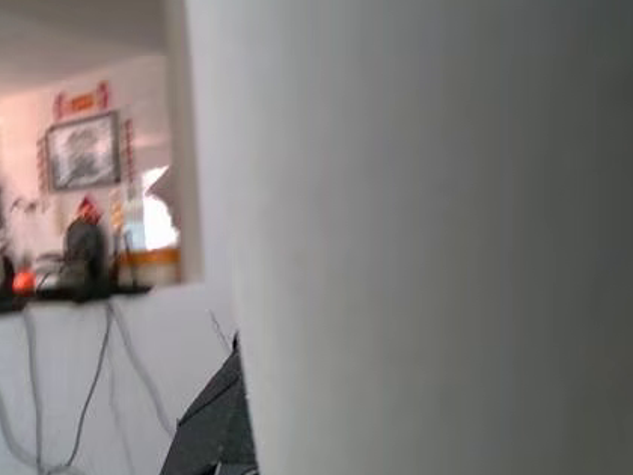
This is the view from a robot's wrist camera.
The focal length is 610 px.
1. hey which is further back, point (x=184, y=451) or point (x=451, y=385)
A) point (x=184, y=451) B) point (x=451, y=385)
A
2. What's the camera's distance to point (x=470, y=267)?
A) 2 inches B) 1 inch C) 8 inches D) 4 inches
A
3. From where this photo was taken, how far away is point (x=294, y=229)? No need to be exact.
2 inches
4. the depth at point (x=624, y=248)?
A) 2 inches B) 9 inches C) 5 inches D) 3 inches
A
